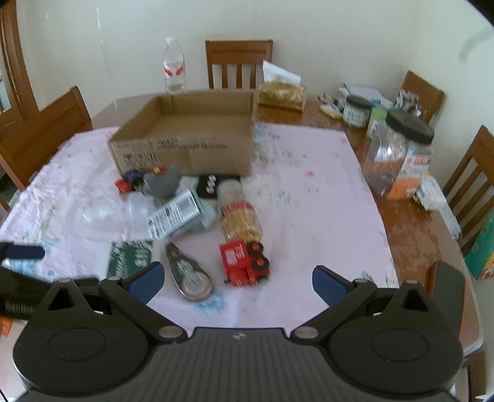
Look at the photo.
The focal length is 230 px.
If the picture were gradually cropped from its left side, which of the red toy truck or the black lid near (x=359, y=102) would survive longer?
The black lid
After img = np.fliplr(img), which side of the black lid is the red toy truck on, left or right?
Right
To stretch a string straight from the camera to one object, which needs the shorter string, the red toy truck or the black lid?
The red toy truck
